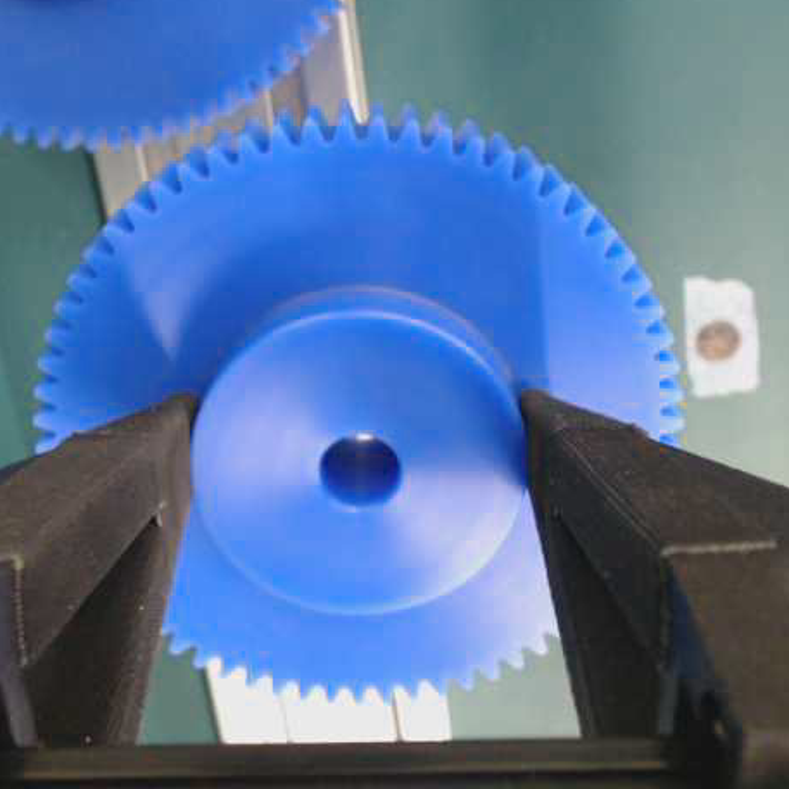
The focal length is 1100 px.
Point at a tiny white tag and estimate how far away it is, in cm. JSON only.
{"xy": [719, 306], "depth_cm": 28.3}
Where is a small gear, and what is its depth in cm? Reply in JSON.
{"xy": [370, 358], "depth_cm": 15.0}
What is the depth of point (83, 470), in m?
0.124
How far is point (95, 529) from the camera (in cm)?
11.9
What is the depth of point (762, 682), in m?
0.081
